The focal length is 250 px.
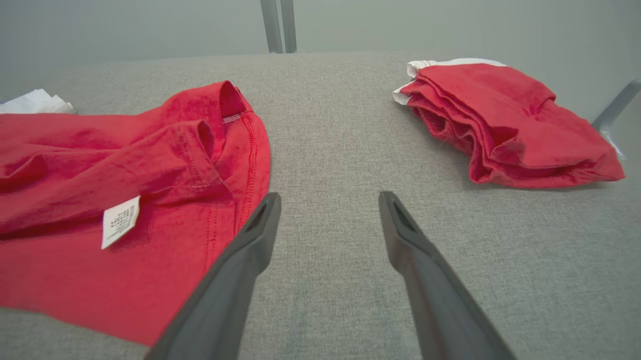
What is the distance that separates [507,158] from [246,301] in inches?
8.01

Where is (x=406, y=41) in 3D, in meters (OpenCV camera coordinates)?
(0.241, -0.382, 0.673)

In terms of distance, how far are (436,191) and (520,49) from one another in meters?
0.784

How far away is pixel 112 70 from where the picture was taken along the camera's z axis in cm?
35.3

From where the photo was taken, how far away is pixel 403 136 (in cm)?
24.2

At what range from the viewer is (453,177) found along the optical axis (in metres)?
0.211

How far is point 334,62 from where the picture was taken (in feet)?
1.162

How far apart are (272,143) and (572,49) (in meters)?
0.965

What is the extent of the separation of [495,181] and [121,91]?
0.416m

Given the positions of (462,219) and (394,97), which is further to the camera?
(394,97)

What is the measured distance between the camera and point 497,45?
0.680 m

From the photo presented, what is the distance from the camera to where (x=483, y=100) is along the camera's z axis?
0.680ft

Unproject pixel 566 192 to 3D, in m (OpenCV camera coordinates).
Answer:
(0.212, 0.012, 0.204)

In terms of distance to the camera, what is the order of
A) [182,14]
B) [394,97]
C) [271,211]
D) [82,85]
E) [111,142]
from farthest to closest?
1. [182,14]
2. [82,85]
3. [394,97]
4. [111,142]
5. [271,211]

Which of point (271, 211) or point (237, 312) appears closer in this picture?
point (237, 312)

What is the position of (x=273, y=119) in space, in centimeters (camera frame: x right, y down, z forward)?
(-4.8, -6.3, 25.8)

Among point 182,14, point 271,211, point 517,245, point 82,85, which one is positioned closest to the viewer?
point 271,211

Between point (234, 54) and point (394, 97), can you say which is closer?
point (394, 97)

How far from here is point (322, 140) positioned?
23.7cm

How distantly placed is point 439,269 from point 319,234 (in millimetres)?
115

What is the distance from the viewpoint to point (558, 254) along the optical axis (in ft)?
0.563

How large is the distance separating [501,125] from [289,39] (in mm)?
633

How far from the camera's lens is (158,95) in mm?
290
